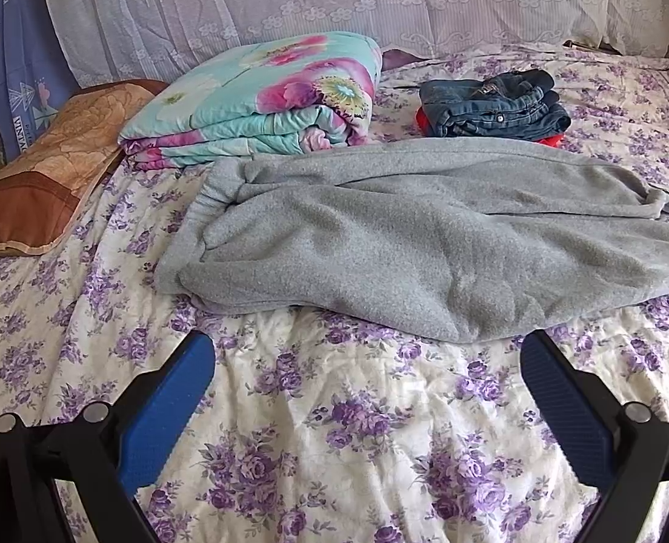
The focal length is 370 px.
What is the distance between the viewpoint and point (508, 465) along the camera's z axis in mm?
214

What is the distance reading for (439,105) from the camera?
0.51m

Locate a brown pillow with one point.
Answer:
(43, 173)

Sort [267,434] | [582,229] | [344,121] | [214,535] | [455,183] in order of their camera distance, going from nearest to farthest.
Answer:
[214,535], [267,434], [582,229], [455,183], [344,121]

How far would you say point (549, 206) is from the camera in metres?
0.38

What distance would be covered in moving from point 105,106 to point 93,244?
42.9 cm

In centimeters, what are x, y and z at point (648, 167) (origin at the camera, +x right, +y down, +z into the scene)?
(54.3, -16.6, 45.8)

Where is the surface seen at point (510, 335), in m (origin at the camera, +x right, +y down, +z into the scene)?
(0.147, 0.057, 0.289)

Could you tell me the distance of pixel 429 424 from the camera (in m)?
0.23

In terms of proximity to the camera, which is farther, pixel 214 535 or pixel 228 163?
pixel 228 163

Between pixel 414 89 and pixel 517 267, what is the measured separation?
0.57m

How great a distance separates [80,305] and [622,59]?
1.17 m

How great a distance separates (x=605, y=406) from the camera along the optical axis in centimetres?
6.5

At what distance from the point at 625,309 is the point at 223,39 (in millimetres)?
980

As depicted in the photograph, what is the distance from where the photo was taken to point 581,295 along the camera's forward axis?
11.07 inches

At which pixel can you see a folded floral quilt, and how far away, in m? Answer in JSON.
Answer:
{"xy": [261, 100], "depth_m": 0.507}

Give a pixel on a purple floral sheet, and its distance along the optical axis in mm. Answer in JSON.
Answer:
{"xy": [370, 470], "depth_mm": 216}

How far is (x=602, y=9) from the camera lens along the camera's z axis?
54.3 centimetres

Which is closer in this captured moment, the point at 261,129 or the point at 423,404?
the point at 423,404

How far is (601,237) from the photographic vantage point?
34.5 cm
